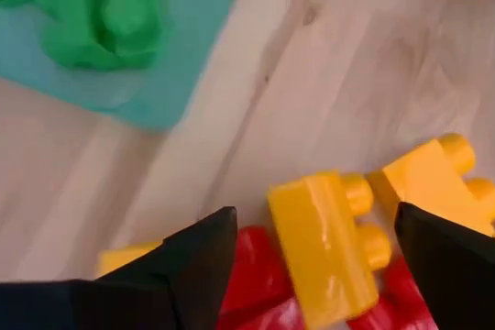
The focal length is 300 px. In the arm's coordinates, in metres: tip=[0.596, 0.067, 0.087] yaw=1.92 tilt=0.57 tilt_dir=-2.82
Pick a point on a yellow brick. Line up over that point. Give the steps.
Yellow brick: pixel (325, 246)
Spot straight below the gripper: (307, 219)
Error right in the picture ≈ 0.009 m
Error up in the picture ≈ -0.012 m
Picture right, in the arm's axes = (cos(yaw), sin(yaw)) = (cos(1.92), sin(1.92)) = (-0.342, 0.940)
Picture up, in the arm's axes = (-sin(yaw), cos(yaw)) = (-0.940, -0.342)
Move = error right · picture right + error up · picture up = 0.009 · (-0.342, 0.940) + (-0.012) · (-0.940, -0.342) = (0.008, 0.013) m
New position = tip + move = (0.596, 0.067) + (0.008, 0.013) = (0.604, 0.080) m
Distance to move = √(0.008² + 0.013²) = 0.015 m
Lined up before the move (within 0.02 m)? 0.015 < 0.02, so yes
